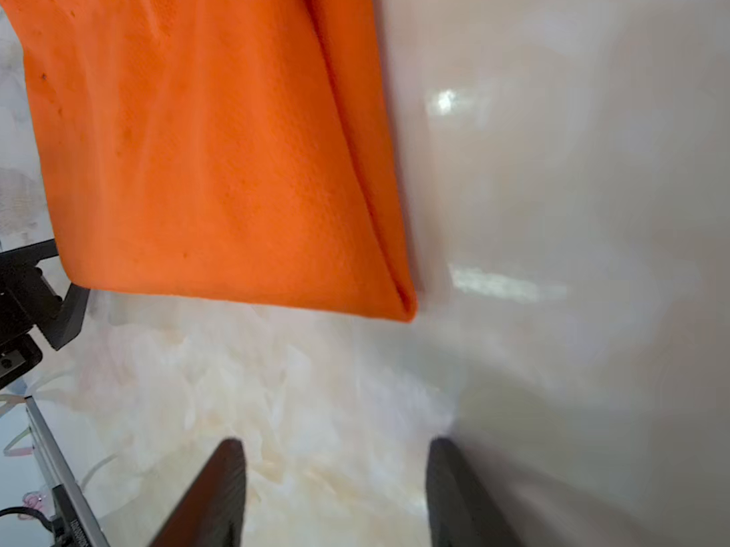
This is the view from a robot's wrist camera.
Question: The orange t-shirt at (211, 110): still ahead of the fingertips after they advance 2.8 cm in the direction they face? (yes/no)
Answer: yes

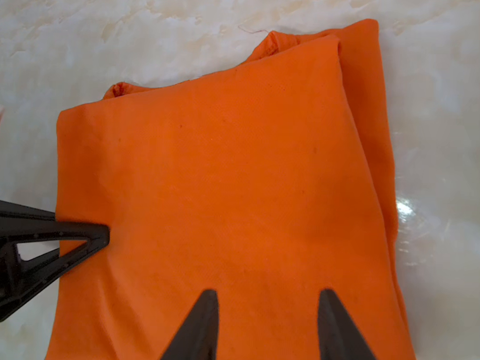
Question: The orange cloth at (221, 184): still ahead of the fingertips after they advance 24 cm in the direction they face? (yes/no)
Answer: no

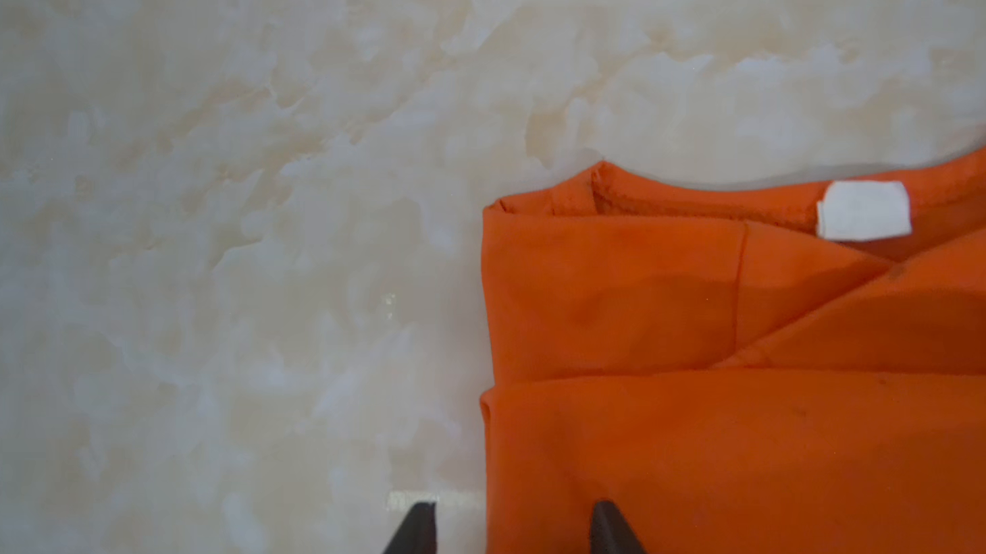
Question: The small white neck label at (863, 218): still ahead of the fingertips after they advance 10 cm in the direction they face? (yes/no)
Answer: no

